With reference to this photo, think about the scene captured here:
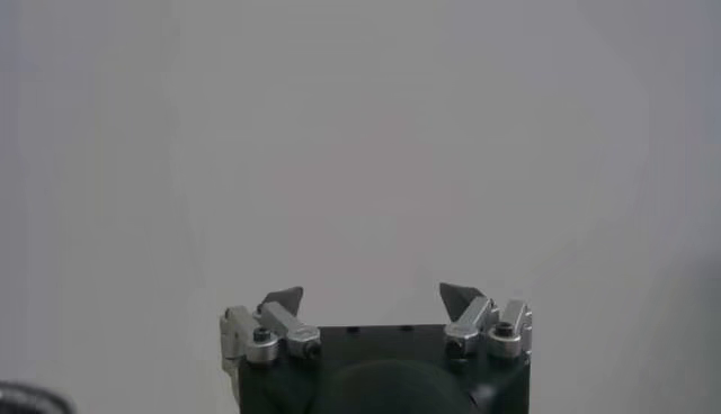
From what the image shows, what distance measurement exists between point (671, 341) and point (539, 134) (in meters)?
0.348

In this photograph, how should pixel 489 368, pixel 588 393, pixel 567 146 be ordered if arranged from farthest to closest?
1. pixel 567 146
2. pixel 588 393
3. pixel 489 368

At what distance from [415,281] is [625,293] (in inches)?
12.04

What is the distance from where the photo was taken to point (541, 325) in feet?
1.698

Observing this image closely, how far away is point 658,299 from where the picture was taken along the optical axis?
528 mm

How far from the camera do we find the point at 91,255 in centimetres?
52.4

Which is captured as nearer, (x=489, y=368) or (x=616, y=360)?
(x=489, y=368)

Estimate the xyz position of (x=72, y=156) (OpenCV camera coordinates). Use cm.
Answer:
(-43.7, -8.6, 55.2)

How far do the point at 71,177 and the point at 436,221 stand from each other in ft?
1.787

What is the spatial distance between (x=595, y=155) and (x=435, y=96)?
26.3 cm

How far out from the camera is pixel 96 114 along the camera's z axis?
56.4 cm

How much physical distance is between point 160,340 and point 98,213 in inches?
8.22

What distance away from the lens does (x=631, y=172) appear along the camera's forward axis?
564mm

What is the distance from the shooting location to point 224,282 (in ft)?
1.690

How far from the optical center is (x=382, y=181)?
549 millimetres

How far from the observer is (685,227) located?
0.548m

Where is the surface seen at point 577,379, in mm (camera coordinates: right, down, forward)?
(294, 227, 504)

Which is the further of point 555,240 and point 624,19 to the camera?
point 624,19

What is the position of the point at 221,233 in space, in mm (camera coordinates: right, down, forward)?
(-203, 28, 530)

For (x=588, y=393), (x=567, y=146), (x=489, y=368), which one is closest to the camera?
(x=489, y=368)

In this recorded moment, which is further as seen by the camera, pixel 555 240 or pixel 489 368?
pixel 555 240

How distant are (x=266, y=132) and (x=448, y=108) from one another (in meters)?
0.282

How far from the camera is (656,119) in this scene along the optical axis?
1.902 ft
